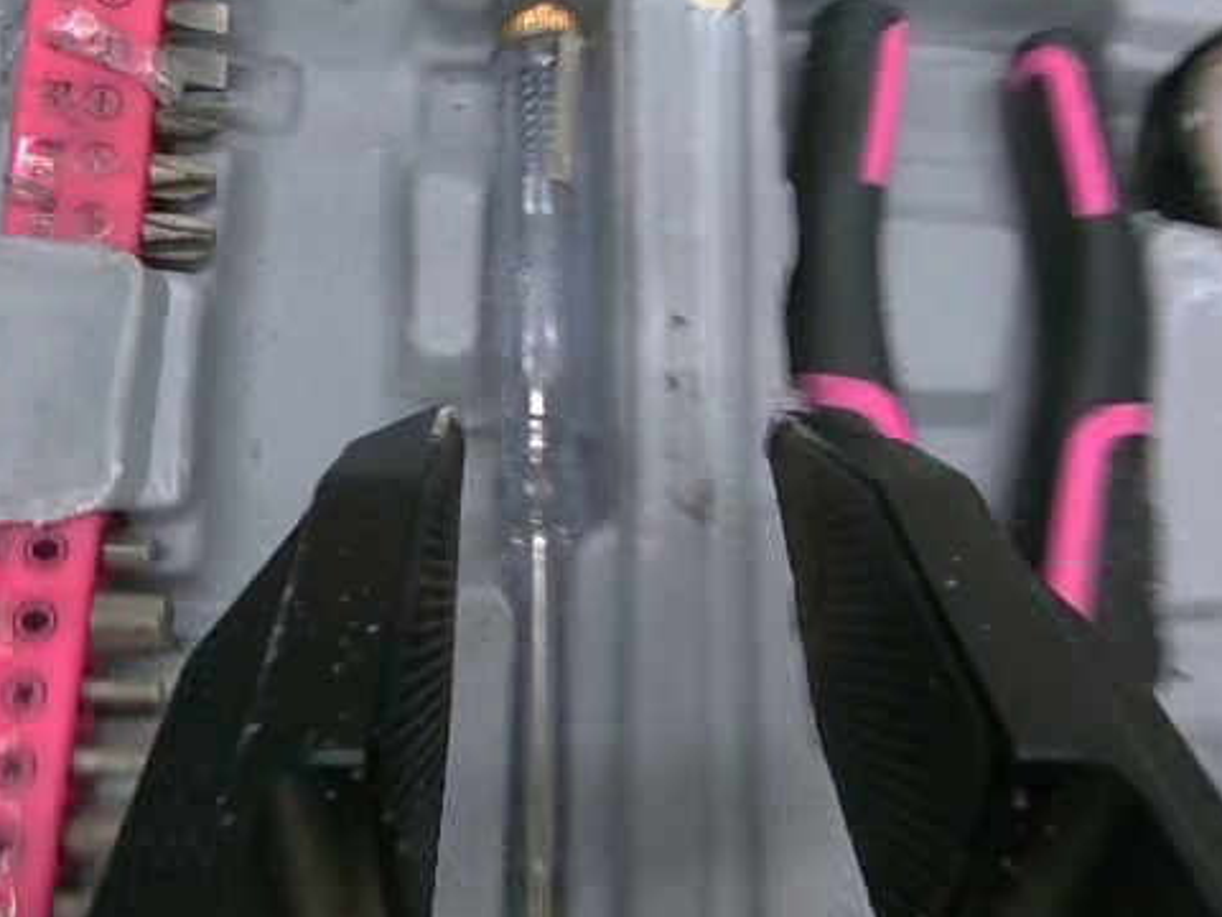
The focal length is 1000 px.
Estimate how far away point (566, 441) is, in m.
0.12
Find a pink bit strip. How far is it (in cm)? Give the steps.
Location: (1055, 64)
Edges: (1037, 50), (1111, 212)
Span in pixels = sqrt((1111 - 1037)^2 + (212 - 50)^2) = 178 px
True span: about 2.6 cm
Distance = focal length * true span / span in pixels = 1000 * 2.6 / 178 = 14.6 cm
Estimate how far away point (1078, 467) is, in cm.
13.1
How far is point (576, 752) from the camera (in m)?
0.12
